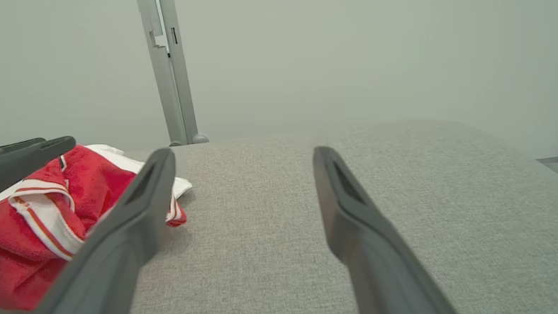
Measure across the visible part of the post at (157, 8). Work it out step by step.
True span ≈ 7.7 cm
Edge pixels: (139, 12), (175, 5)
Span in the image = √((175 − 139)² + (12 − 5)²) = 37 px
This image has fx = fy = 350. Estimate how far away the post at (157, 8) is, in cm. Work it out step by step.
Distance = focal length × true span ÷ span in the image = 350 × 7.7 ÷ 37 = 72.8 cm
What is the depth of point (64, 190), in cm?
27.2
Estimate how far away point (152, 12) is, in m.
0.749
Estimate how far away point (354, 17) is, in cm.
75.8
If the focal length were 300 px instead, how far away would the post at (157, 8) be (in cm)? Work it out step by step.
Distance = focal length × true span ÷ span in the image = 300 × 7.7 ÷ 37 = 62.4 cm
